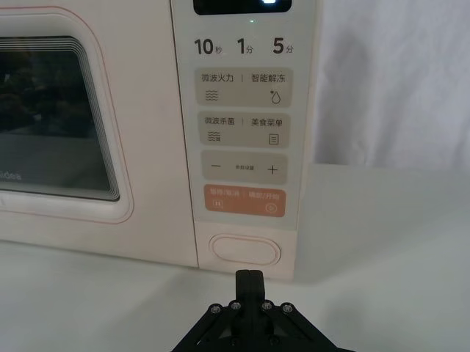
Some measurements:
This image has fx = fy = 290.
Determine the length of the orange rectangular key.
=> approximately 5.9 cm
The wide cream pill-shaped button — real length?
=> approximately 5.7 cm
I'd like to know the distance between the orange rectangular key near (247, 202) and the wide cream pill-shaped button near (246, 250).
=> approximately 4.6 cm
